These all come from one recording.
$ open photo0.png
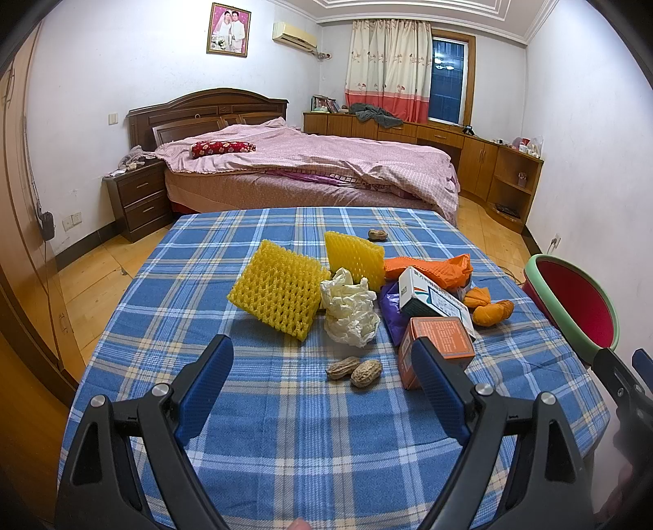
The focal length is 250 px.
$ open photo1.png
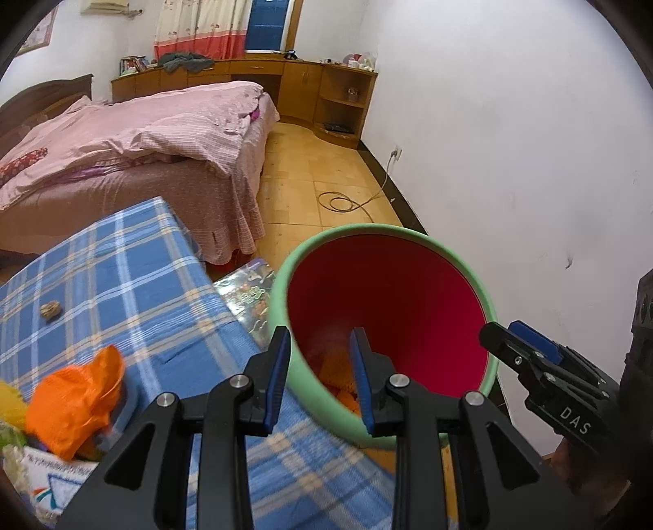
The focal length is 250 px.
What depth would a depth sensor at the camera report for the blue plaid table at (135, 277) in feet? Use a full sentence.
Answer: The distance from the camera to the blue plaid table at (135, 277) comes out to 0.7 ft.
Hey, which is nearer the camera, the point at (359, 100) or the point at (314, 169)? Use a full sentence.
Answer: Of the point at (359, 100) and the point at (314, 169), the lower depth value goes to the point at (314, 169).
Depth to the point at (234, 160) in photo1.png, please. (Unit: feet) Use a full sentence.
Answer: The depth of the point at (234, 160) in photo1.png is 2.1 ft.
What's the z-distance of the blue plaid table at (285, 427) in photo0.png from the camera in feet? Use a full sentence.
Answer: The blue plaid table at (285, 427) in photo0.png has a depth from the camera of 0.5 ft.
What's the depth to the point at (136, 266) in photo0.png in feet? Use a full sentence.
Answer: The distance from the camera to the point at (136, 266) in photo0.png comes out to 4.0 ft.
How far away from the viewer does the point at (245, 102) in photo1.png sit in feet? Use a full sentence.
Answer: Along the camera's viewing axis, the point at (245, 102) in photo1.png is 3.5 ft out.
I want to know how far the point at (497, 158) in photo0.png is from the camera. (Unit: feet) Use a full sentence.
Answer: From the lens, the point at (497, 158) in photo0.png is about 6.7 ft away.
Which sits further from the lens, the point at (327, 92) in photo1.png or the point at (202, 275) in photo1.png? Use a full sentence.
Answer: Checking the point at (202, 275) in photo1.png against the point at (327, 92) in photo1.png, the farther from the camera turns out to be the point at (327, 92) in photo1.png.
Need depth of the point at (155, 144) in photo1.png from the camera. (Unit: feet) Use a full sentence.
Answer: The estimated depth of the point at (155, 144) in photo1.png from the camera is 1.8 ft.
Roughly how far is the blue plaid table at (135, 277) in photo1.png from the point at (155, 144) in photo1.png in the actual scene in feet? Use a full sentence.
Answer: The 3D distance between the blue plaid table at (135, 277) in photo1.png and the point at (155, 144) in photo1.png comes to 1.9 ft.
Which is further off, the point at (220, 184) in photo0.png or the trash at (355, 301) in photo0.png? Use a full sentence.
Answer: Seen from the camera, of the point at (220, 184) in photo0.png and the trash at (355, 301) in photo0.png the further one is the point at (220, 184) in photo0.png.
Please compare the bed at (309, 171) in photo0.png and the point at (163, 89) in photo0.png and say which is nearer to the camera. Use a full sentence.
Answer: Looking at the bed at (309, 171) in photo0.png and the point at (163, 89) in photo0.png, the camera sits closer to the bed at (309, 171) in photo0.png.
